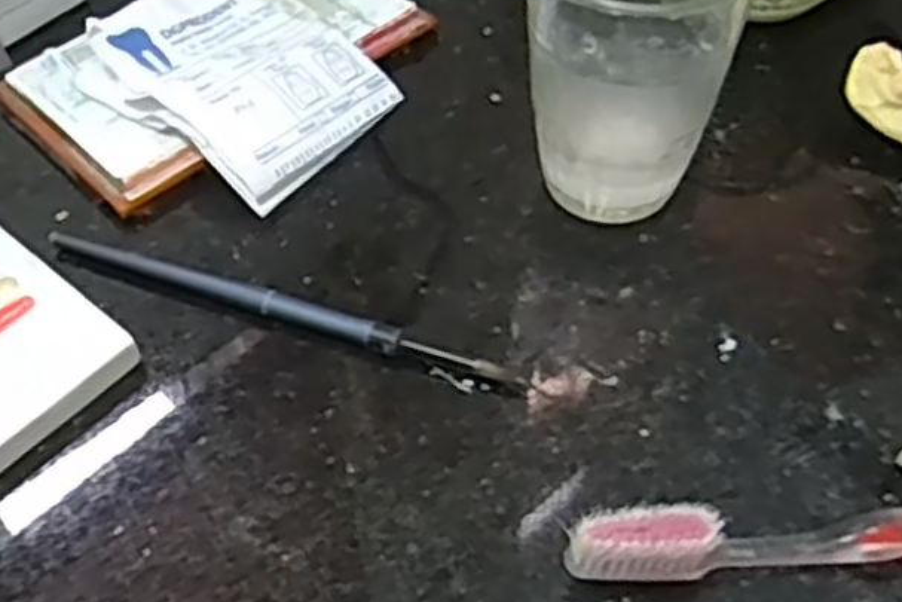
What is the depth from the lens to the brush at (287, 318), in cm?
33.1
